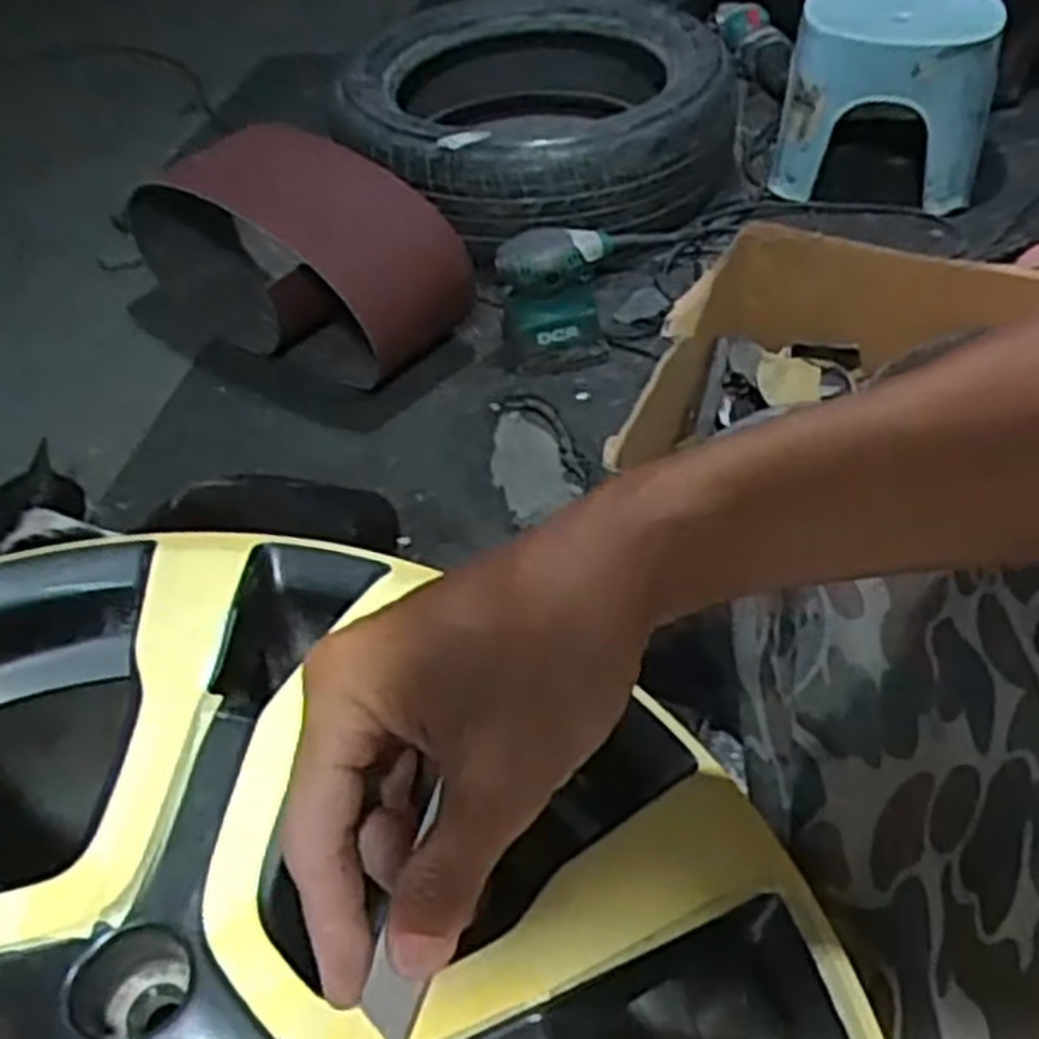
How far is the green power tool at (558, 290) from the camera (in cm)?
108.7
